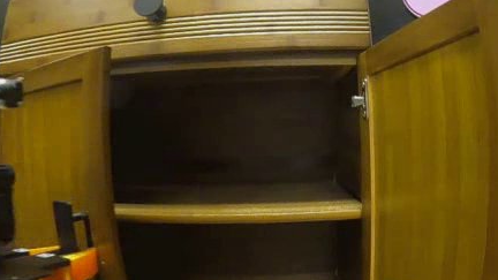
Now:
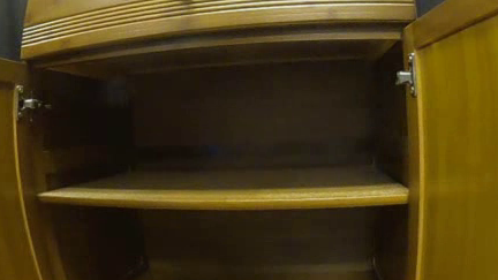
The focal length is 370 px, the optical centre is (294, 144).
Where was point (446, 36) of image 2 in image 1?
[394, 65]
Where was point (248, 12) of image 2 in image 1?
[214, 38]
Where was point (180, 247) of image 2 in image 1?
[151, 258]
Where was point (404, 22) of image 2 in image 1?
[359, 49]
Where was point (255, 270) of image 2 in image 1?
out of view
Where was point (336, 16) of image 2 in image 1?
[295, 43]
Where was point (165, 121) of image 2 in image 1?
[136, 136]
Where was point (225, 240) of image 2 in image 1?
[194, 251]
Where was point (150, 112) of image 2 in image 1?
[122, 127]
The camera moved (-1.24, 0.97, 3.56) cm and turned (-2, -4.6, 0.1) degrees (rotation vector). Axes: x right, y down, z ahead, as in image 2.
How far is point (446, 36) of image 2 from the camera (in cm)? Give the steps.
Same point in image 1: (394, 65)
Lens distortion: too large to triangulate
Depth by eye ≈ 32.5 cm
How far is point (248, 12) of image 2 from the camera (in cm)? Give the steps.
Same point in image 1: (214, 38)
Lens distortion: too large to triangulate
Depth by eye ≈ 42.8 cm
